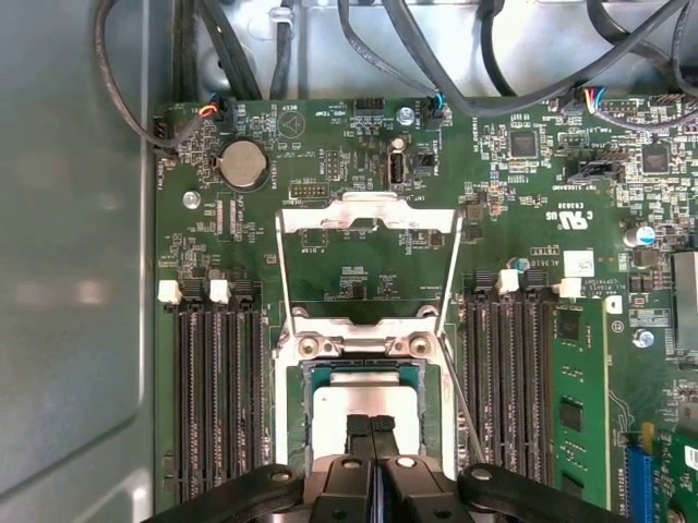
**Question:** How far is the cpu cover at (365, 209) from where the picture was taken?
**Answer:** 14.0 centimetres

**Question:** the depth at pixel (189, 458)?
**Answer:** 18.3 centimetres

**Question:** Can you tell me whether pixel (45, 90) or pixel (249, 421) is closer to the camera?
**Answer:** pixel (45, 90)

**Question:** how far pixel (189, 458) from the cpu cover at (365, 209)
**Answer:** 13.1 centimetres

